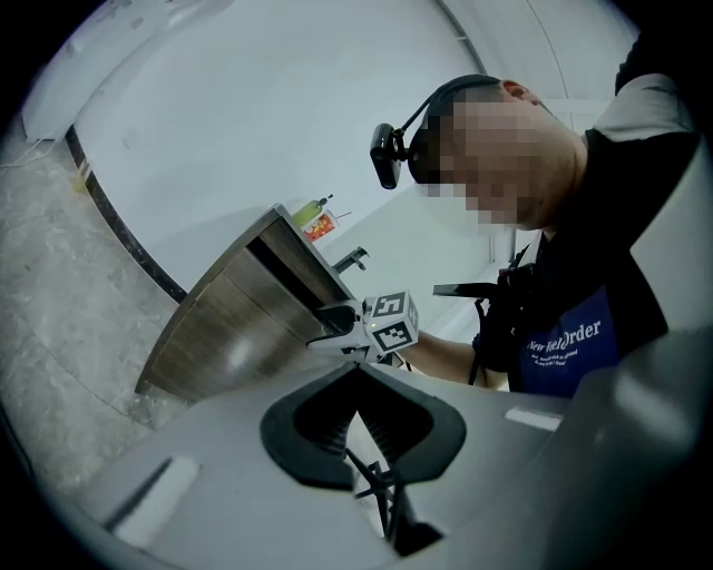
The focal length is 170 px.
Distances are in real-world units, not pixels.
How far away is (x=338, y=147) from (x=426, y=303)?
1.52 meters

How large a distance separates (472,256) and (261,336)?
2081 mm

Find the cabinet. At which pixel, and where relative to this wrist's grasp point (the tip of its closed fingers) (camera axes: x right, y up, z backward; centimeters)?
(228, 324), offset (-25.9, -3.1, -17.7)

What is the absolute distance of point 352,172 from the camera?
0.72 meters

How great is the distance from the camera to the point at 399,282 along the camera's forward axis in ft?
4.40

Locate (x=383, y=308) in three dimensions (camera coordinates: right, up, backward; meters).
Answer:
(0.047, -0.042, -0.263)

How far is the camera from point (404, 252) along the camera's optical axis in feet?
4.02

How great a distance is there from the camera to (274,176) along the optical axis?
0.61 m

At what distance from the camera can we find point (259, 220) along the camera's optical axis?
0.24 meters

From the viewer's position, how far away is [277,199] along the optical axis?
0.66m

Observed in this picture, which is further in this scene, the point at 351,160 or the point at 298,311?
the point at 351,160

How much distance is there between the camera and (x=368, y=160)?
0.72 m

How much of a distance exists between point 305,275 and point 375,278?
3.088 feet

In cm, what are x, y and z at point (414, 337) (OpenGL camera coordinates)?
(9.5, -8.6, -24.6)

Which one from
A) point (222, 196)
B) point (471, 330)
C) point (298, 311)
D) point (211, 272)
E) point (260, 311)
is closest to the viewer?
point (211, 272)

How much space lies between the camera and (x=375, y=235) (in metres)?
1.07

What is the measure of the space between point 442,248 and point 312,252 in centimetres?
141.6

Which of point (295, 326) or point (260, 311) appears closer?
point (260, 311)
